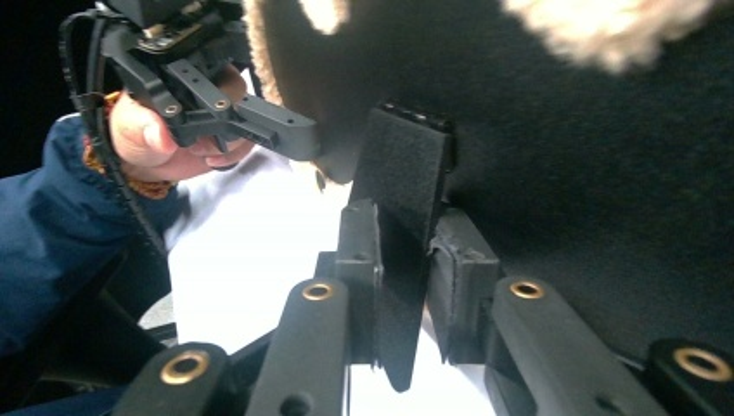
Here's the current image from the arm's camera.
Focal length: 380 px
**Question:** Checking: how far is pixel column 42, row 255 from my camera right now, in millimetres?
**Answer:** 276 mm

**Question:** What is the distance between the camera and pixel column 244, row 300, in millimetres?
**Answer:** 206 mm

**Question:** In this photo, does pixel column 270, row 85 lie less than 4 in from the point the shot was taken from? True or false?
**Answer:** False

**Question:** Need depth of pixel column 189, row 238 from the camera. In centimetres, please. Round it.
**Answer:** 28 cm

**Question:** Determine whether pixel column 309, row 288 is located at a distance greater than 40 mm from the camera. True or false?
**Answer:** True

